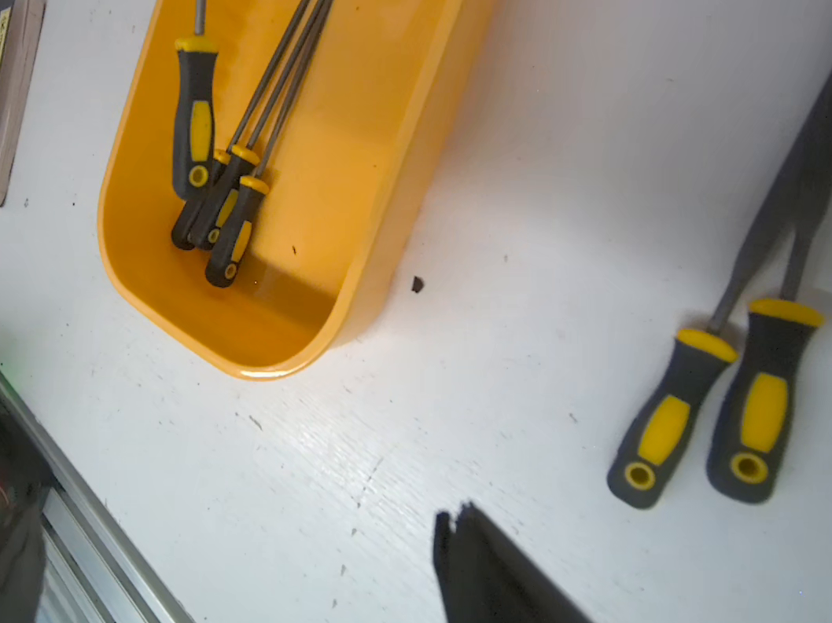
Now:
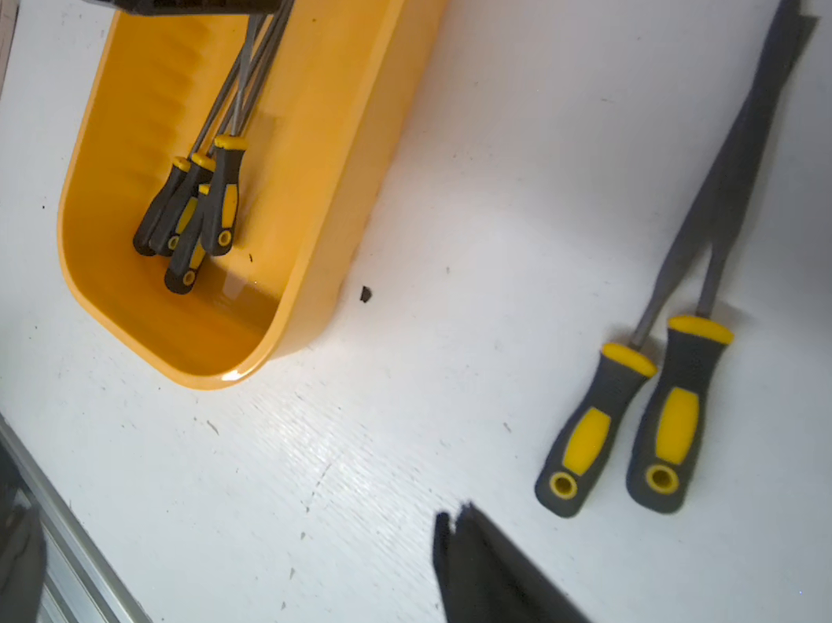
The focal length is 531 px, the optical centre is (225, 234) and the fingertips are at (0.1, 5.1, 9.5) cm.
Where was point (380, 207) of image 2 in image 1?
[432, 197]
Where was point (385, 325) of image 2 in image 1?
[440, 315]
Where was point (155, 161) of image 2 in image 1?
[194, 154]
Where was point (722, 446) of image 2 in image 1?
[814, 433]
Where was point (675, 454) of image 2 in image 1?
[762, 442]
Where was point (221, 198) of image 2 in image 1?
[262, 191]
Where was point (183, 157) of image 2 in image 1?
[222, 149]
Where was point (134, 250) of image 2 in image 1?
[172, 243]
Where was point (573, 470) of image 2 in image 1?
[650, 460]
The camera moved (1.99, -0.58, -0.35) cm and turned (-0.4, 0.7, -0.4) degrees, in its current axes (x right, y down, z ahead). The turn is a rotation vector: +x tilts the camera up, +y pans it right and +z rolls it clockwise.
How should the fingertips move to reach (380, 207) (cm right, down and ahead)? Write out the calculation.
Same point in image 1: (432, 197)
Lens distortion: small
Corrected for the turn = (432, 197) rotated by (0.4, -0.7, 0.4) degrees = (425, 195)
Shift in x = 425 − 380 = 45 px
Pixels from centre = 425 − 225 = 200 px
Depth = (focal length × move right − pixels from centre × move ahead) ÷ shift = (531 × 1.99 − 200 × (-0.35)) ÷ 45 = (1056.69 − (-70)) ÷ 45 = 1126.69 ÷ 45 = 25.0 cm
Right of the camera = (x − centre x) × depth ÷ focal length = (380 − 225) × 25.0 ÷ 531 = 7.3 cm
Down from the camera = (y − centre y) × depth ÷ focal length = (207 − 234) × 25.0 ÷ 531 = -1.3 cm
From the fingertips = (right, down, depth) − fingertips = (7.3, -1.3, 25.0) − (0.1, 5.1, 9.5) = (7.2, -6.4, 15.5) cm
Would closing now pinch that exact spot? no
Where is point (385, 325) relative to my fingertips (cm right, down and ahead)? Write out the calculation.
Same point in image 1: (440, 315)
Lens distortion: small
Corrected for the turn = (440, 315) rotated by (0.4, -0.7, 0.4) degrees = (432, 312)
Shift in x = 432 − 385 = 47 px
Pixels from centre = 432 − 225 = 207 px
Depth = (focal length × move right − pixels from centre × move ahead) ÷ shift = (531 × 1.99 − 207 × (-0.35)) ÷ 47 = (1056.69 − (-72.45)) ÷ 47 = 1129.14 ÷ 47 = 24.0 cm
Right of the camera ≈ 7.3 cm
Down from the camera ≈ 3.8 cm
From the fingertips = (right, down, depth) − fingertips = (7.3, 3.8, 24.0) − (0.1, 5.1, 9.5) = (7.2, -1.3, 14.5) cm
Would closing now pinch that exact spot? no
